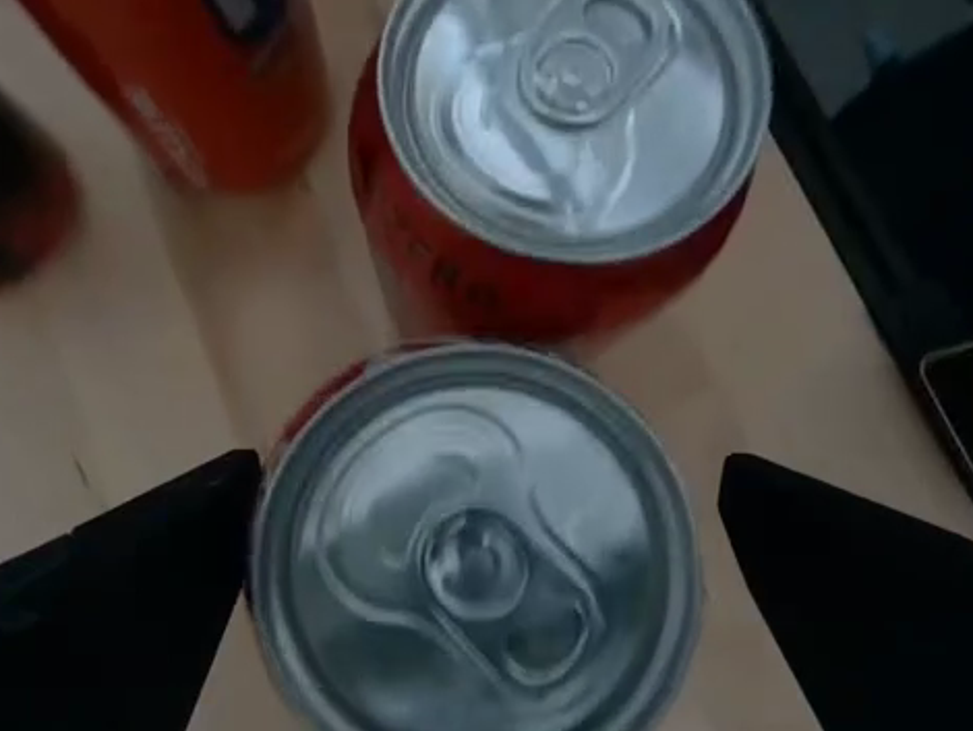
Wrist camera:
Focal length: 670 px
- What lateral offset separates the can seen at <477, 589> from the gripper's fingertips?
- left: 0.005m
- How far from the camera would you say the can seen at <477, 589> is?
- 0.082m
